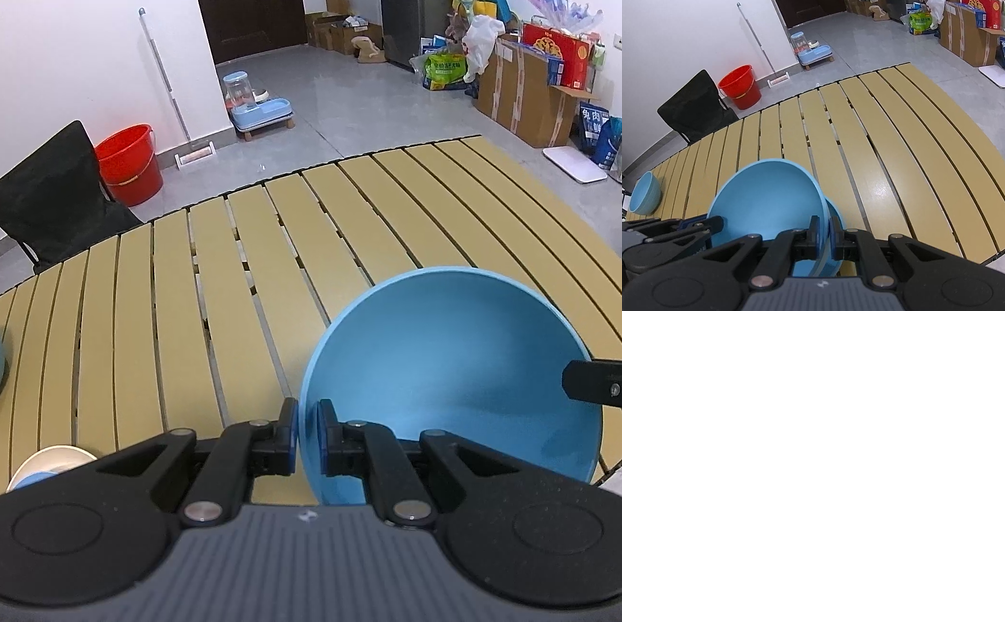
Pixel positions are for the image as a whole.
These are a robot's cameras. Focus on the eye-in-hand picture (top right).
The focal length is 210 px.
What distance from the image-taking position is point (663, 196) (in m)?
0.515

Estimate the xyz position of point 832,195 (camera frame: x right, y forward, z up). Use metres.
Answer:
(0.031, 0.335, -0.066)

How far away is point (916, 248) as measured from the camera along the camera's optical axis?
0.241ft

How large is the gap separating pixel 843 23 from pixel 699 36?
2091 mm

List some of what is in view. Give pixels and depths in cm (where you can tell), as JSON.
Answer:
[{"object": "small blue bowl", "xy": [644, 196]}, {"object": "large blue bowl", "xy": [767, 196], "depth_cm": 21.2}]

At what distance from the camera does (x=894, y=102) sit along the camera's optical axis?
432mm

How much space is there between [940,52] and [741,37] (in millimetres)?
1726

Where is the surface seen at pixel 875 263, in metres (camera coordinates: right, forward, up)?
(0.021, 0.062, -0.038)

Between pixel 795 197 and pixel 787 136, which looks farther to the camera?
pixel 787 136

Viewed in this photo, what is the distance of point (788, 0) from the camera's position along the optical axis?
289.8 cm

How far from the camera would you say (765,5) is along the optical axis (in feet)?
4.219

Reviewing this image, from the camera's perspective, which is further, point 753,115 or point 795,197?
point 753,115

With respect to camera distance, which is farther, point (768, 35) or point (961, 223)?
point (768, 35)

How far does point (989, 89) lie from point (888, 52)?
36.99 inches

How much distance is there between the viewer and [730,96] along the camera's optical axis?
1546mm

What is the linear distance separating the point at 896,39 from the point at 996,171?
2.049 meters

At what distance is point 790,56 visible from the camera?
1.659 meters

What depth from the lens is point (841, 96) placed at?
0.499 metres
